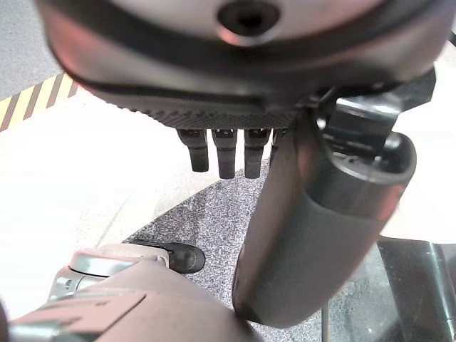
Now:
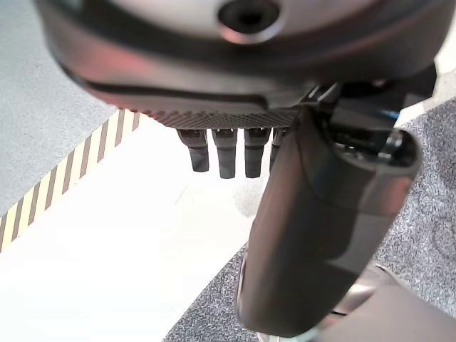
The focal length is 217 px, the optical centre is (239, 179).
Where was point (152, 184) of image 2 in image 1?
[11, 190]
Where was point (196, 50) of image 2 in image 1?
on the gripper
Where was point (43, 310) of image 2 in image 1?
out of view
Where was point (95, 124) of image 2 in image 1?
out of view
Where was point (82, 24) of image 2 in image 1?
on the gripper
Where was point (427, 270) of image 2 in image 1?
hidden
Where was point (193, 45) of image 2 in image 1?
on the gripper
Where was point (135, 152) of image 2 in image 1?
out of view
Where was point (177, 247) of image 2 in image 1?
[31, 257]
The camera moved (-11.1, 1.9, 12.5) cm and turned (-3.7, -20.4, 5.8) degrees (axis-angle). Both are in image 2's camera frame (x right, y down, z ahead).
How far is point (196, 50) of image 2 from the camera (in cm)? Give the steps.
Same point in image 1: it moves with the camera, so can't triangulate
Depth ≈ 4.7 cm
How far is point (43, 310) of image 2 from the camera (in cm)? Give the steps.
Same point in image 1: out of view, so can't triangulate
Depth ≈ 54.2 cm
